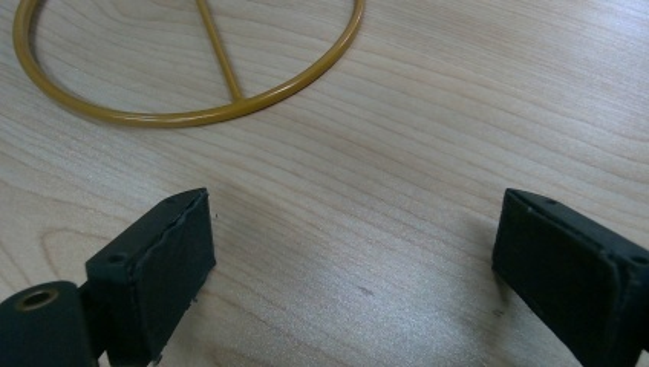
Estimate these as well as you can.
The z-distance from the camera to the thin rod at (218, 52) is 6.0 inches.
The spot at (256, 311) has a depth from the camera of 4.0 inches.
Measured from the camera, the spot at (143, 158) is 5.1 inches away.
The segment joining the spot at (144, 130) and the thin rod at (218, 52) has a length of 2.0 inches.
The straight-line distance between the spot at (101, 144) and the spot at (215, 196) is 2.2 inches.
